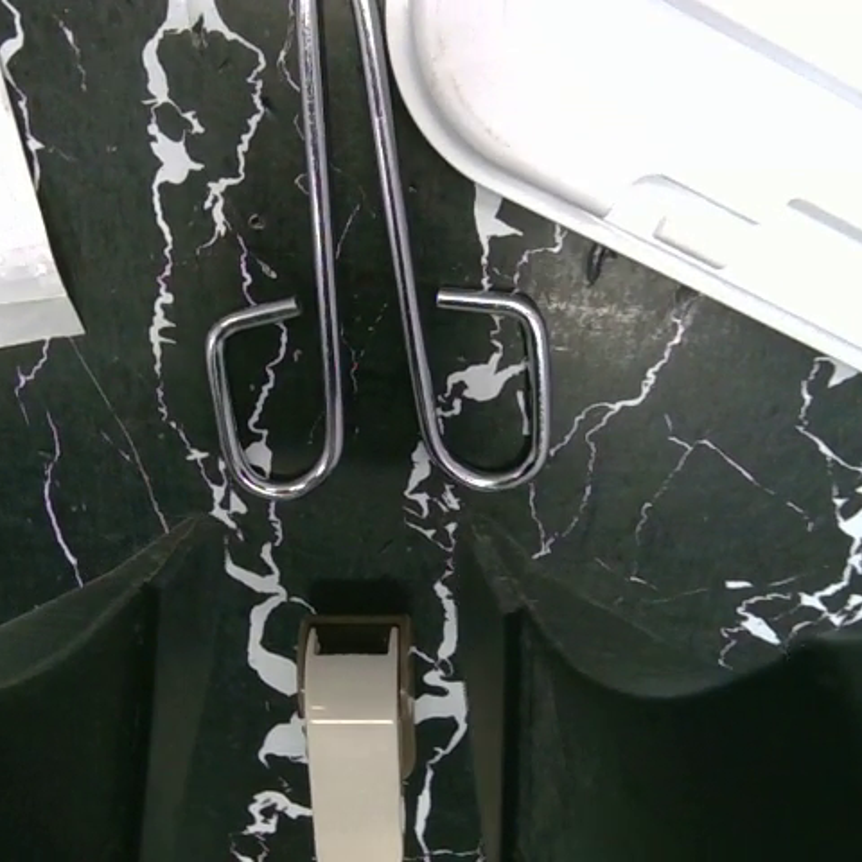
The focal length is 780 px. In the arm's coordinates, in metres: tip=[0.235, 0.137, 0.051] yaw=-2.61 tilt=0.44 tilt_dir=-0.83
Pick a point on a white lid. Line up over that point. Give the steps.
White lid: pixel (852, 160)
Going straight down, the gripper lands at: (355, 442)
Offset right in the image ≈ 0.091 m
Offset up in the image ≈ 0.066 m
Image right, in the arm's axes = (cos(yaw), sin(yaw)) = (cos(-2.61), sin(-2.61)) = (-0.862, -0.507)
Image up, in the arm's axes = (-sin(yaw), cos(yaw)) = (0.507, -0.862)
Move = offset right × image right + offset up × image up = 0.091 × (-0.862, -0.507) + 0.066 × (0.507, -0.862) = (-0.045, -0.103) m
New position = tip + move = (0.235, 0.137) + (-0.045, -0.103) = (0.190, 0.034) m
Length of the move = √((-0.045)² + (-0.103)²) = 0.112 m
Lined up before moving (within 0.02 m)? 0.112 ≥ 0.02, so no
